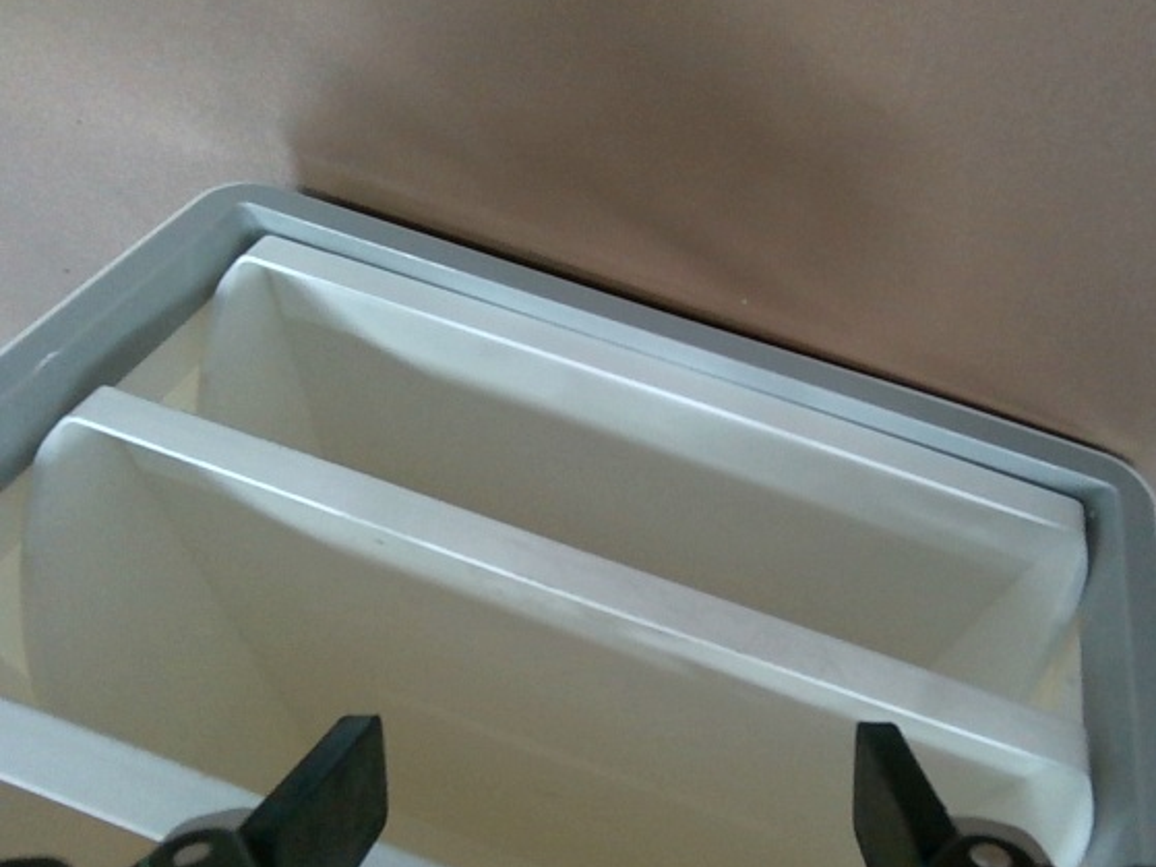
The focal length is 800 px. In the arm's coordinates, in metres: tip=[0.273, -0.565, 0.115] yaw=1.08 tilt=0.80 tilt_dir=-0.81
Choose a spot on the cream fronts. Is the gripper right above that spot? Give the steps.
Cream fronts: at (621, 578)
Where the gripper would land: (666, 628)
Gap right in the image ≈ -0.013 m
Gap up in the image ≈ 0.005 m
Image right, in the arm's axes = (cos(yaw), sin(yaw)) = (cos(1.08), sin(1.08)) = (0.471, 0.882)
Image up, in the arm's axes = (-sin(yaw), cos(yaw)) = (-0.882, 0.471)
Move = gap right · image right + gap up · image up = -0.013 · (0.471, 0.882) + 0.005 · (-0.882, 0.471) = (-0.011, -0.009) m
Goal = tip + move = (0.273, -0.565) + (-0.011, -0.009) = (0.262, -0.574) m
Distance to move = √((-0.011)² + (-0.009)²) = 0.014 m
Lined up (within 0.02 m)? 0.014 < 0.02, so yes
